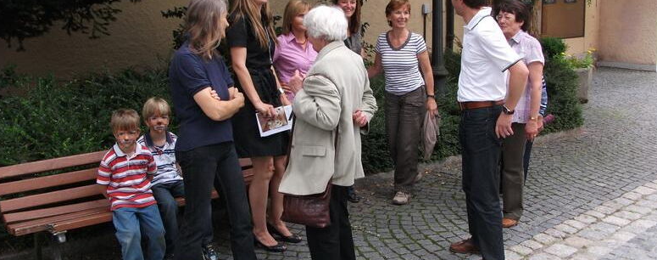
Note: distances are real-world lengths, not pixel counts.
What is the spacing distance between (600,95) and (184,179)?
9.31 metres

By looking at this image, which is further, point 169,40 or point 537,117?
point 169,40

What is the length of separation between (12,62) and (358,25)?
12.8 feet

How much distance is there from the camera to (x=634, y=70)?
1438cm

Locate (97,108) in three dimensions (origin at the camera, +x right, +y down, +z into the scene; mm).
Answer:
(-1908, -178, 5328)

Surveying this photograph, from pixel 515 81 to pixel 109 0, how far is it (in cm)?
408

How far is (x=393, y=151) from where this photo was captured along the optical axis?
5.42 metres

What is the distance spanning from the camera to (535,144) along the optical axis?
7.56m

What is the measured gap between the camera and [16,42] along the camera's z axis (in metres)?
6.73

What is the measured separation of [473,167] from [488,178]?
11 cm

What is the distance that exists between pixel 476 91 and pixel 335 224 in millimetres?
1161

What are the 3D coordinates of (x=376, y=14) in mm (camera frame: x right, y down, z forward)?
(752, -1802, 10051)

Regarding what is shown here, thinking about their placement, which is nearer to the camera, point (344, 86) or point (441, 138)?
point (344, 86)

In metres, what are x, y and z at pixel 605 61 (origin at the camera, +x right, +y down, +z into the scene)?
(6.55, -1.61, 15.24)

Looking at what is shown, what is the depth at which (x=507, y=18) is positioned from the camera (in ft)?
15.3

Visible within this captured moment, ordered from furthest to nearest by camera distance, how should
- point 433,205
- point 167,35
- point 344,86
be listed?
point 167,35
point 433,205
point 344,86

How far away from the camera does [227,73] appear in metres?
3.60

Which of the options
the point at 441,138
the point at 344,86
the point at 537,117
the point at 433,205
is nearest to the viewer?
the point at 344,86

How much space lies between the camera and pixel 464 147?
3.92m

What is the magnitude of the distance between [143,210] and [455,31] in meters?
8.48

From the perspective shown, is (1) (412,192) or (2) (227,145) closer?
(2) (227,145)

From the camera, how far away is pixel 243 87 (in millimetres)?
3917

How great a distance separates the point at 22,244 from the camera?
13.6 ft
